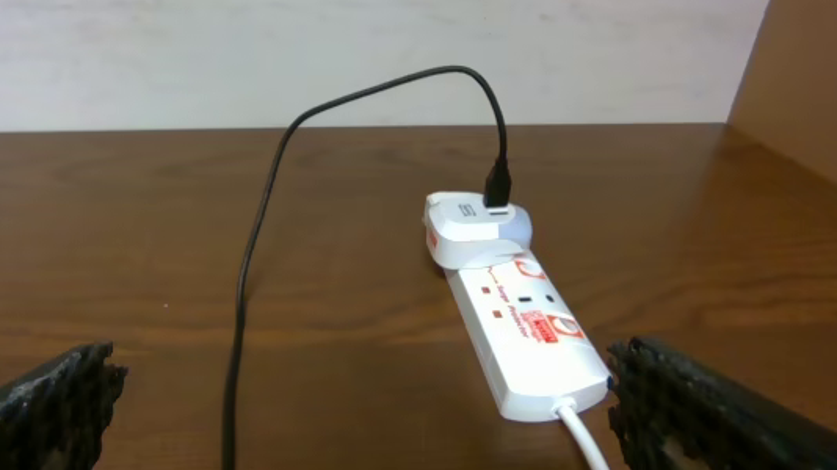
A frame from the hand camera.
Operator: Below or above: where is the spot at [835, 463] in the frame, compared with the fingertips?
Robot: below
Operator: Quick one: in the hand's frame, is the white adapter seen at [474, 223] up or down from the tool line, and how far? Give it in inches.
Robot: 3.1 down
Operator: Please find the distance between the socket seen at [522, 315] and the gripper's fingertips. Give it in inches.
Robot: 9.4
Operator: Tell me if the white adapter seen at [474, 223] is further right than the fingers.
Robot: yes
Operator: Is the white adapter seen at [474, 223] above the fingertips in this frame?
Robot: yes
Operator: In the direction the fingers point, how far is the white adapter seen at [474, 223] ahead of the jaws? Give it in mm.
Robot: 230
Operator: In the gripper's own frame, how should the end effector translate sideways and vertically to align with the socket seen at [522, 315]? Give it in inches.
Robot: 4.0 right / 4.7 down
